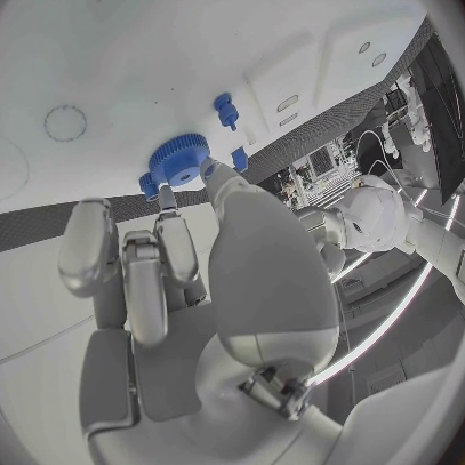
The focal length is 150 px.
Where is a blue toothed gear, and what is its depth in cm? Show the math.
Location: (176, 162)
Edges: (150, 175), (209, 146)
Span in pixels = sqrt((209 - 150)^2 + (175 - 146)^2) = 66 px
True span ≈ 5.8 cm
Distance = focal length * true span / span in pixels = 150 * 5.8 / 66 = 13.2 cm
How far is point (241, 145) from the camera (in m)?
0.21
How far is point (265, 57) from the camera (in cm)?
7.8
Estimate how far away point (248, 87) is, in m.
0.10
